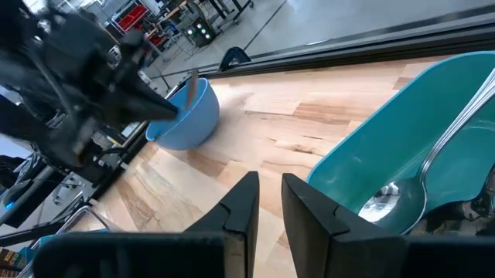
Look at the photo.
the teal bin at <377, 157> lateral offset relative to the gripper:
Right: 9 cm
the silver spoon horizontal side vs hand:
Right
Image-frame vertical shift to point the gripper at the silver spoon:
Down
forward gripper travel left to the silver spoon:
5 cm
